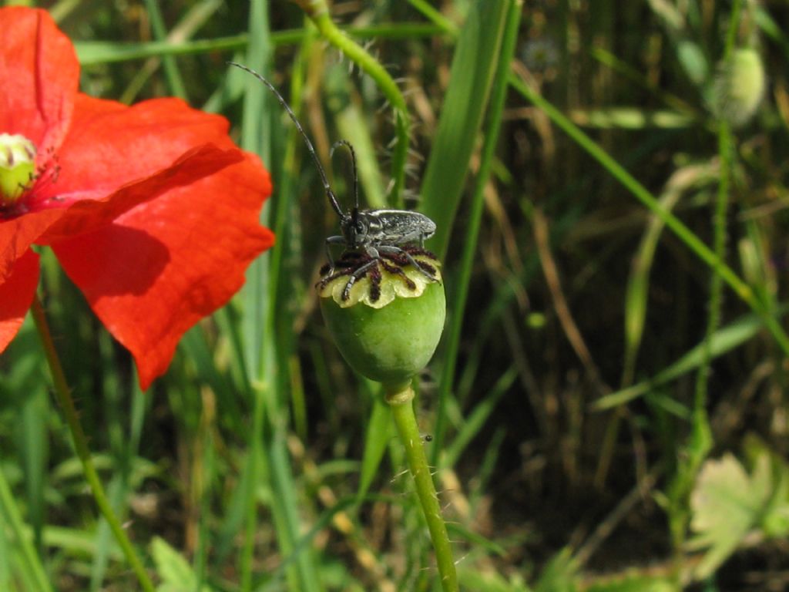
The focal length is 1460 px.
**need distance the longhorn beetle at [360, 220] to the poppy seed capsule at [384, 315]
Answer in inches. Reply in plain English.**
The longhorn beetle at [360, 220] and the poppy seed capsule at [384, 315] sit about 0.4 inches from each other.

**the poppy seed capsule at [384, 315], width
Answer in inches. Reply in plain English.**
In reality, the poppy seed capsule at [384, 315] is 0.5 inches wide.

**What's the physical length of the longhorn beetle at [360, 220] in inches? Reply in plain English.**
At full length, the longhorn beetle at [360, 220] measures close to 1.1 inches.

